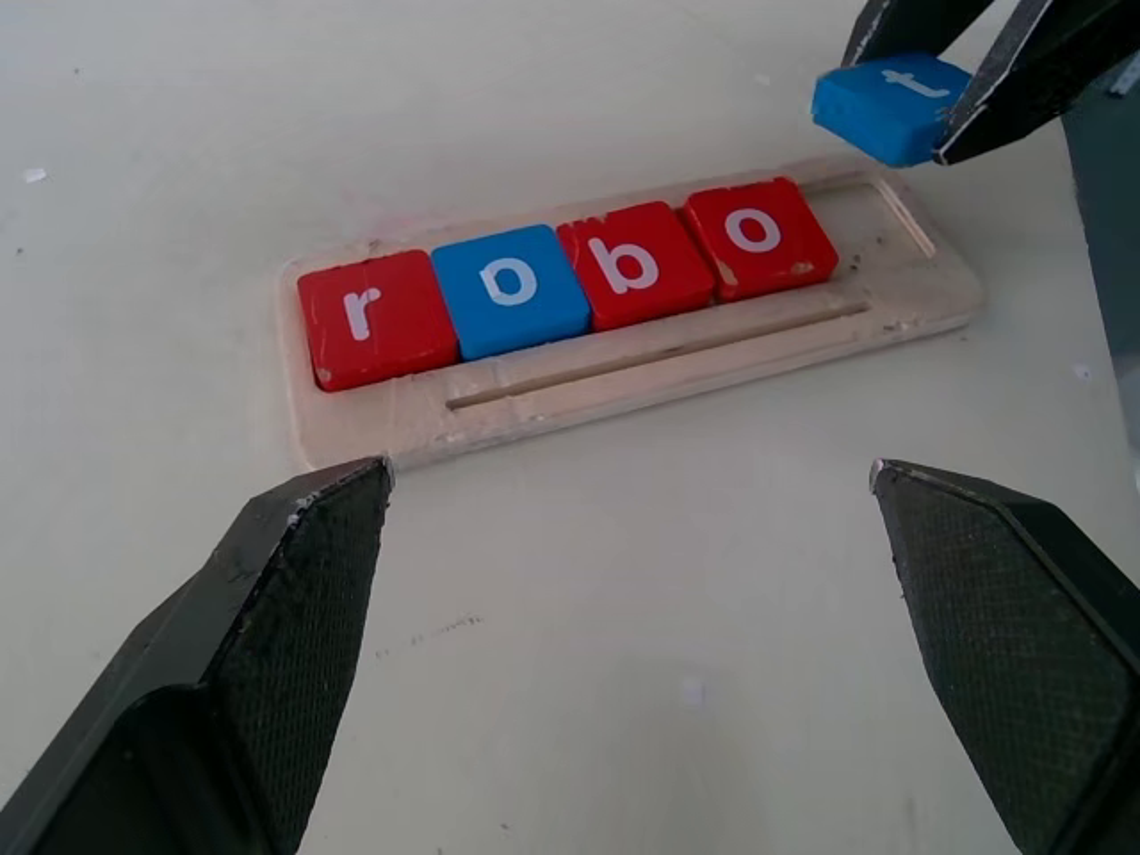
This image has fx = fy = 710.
<question>distance from camera to the wooden tray? I need it in cm. Digits only.</question>
<answer>18.2</answer>
<question>So how long's the wooden tray? I need it in cm. Digits only.</question>
<answer>17.4</answer>
